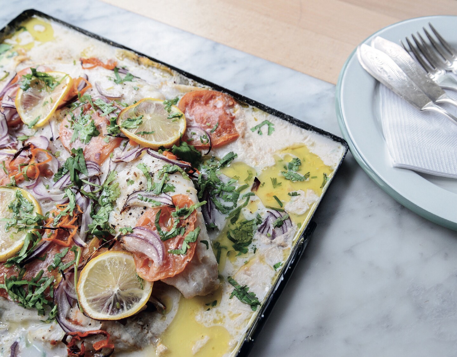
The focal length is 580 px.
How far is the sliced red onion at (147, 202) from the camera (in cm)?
44.4
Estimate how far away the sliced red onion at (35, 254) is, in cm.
45.0
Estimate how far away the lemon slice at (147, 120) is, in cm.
49.0
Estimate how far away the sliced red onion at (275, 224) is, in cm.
46.5
